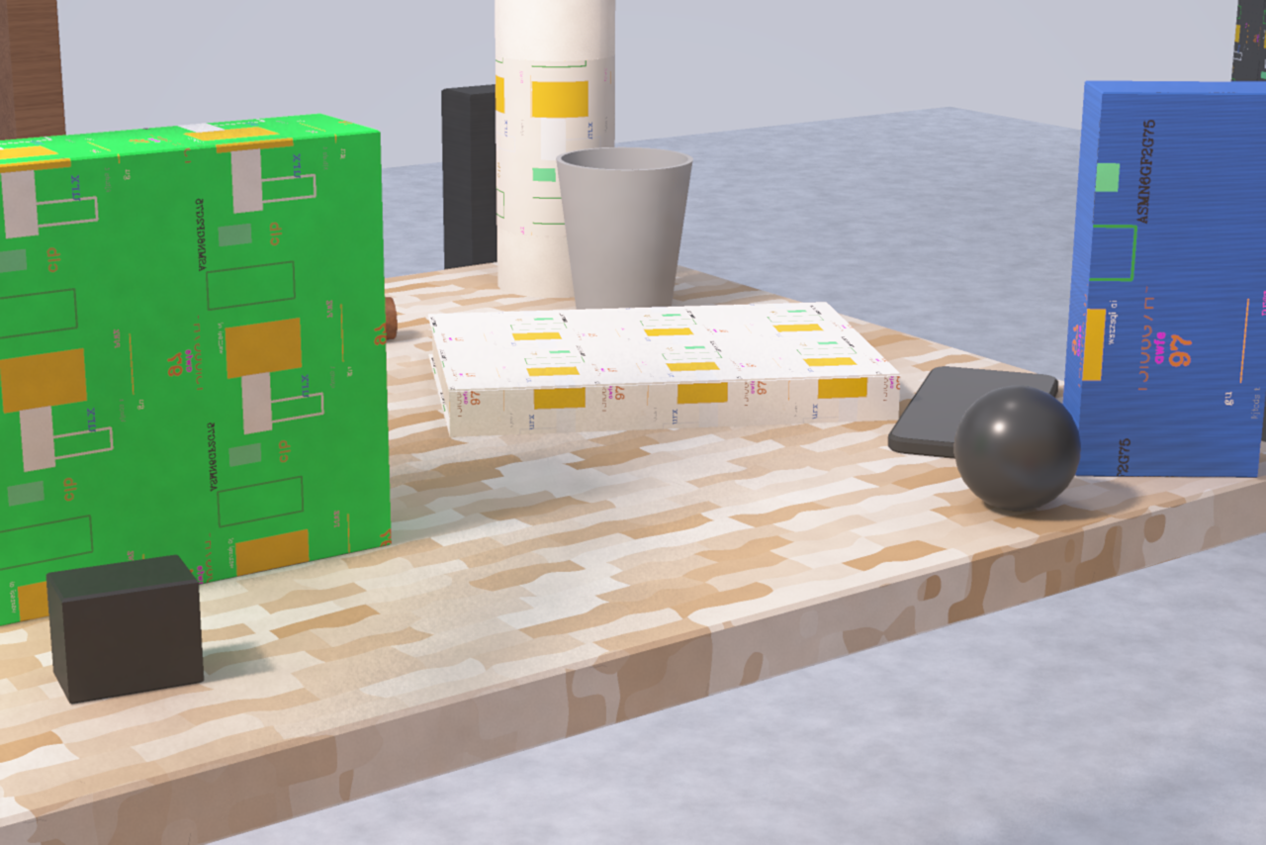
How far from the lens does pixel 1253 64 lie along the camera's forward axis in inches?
238.18

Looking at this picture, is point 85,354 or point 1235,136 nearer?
point 85,354

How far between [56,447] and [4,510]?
31 millimetres

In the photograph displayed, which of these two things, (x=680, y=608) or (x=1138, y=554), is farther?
(x=1138, y=554)

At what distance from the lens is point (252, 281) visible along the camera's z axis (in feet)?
2.828

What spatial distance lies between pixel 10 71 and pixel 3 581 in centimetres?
193.3

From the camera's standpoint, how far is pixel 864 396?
111.0 centimetres

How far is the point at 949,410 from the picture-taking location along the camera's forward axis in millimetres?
1106

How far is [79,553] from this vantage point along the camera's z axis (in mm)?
849

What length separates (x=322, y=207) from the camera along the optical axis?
0.872m

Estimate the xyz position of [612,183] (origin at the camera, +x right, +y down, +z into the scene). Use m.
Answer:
(-0.012, -0.141, 1.274)

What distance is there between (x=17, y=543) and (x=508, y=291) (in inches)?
23.19

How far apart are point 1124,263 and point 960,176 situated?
16.780 feet

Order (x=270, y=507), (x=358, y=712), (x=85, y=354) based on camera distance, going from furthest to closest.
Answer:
(x=270, y=507)
(x=85, y=354)
(x=358, y=712)

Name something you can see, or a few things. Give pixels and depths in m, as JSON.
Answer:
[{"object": "ball", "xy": [1017, 447], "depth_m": 0.948}, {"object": "cup", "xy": [623, 224], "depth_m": 1.284}]

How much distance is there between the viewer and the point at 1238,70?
20.096ft

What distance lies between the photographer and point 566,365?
1.121 m

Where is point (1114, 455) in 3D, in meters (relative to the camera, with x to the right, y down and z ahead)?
(0.229, 0.016, 1.025)
